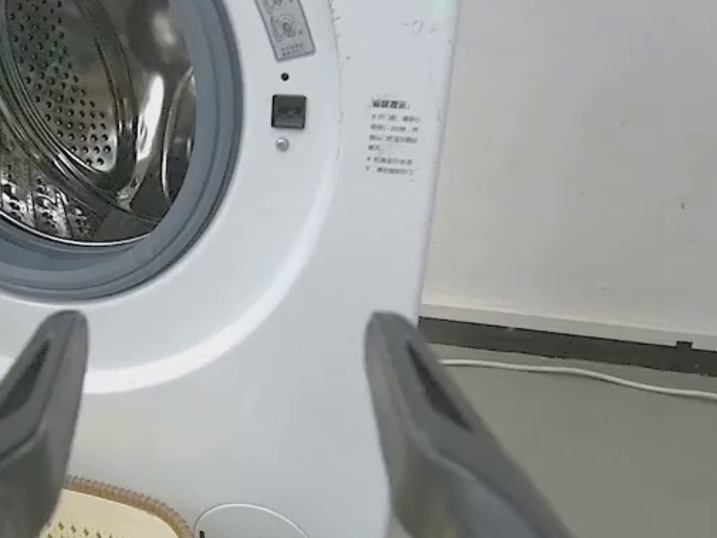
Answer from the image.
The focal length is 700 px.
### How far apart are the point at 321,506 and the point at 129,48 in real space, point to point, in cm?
The 3D distance between the point at 321,506 and the point at 129,48 comes to 56.4cm.

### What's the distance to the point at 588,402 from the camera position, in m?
The camera sees the point at 588,402 at a depth of 1.047m.

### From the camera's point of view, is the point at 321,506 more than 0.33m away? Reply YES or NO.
YES

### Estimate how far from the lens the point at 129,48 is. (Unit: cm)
The range from the camera to the point at 129,48 is 80.4cm.

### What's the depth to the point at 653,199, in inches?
The point at 653,199 lies at roughly 39.8in from the camera.

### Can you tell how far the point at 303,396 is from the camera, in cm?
The z-distance from the camera to the point at 303,396 is 53.6cm.

